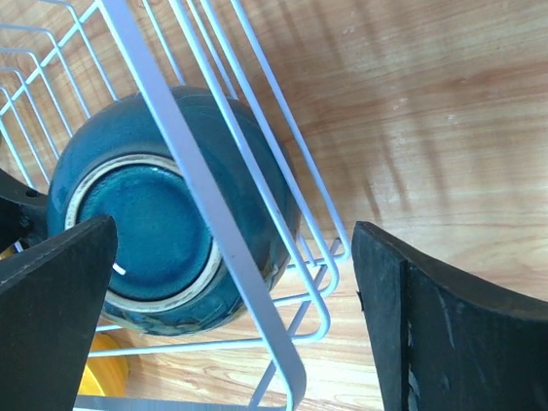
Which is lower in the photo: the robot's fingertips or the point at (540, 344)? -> The point at (540, 344).
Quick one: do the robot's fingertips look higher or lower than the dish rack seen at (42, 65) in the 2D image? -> Lower.
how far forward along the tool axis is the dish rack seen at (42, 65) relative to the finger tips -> Approx. 21.1 cm.
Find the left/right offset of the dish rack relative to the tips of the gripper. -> Left 16.8 cm.
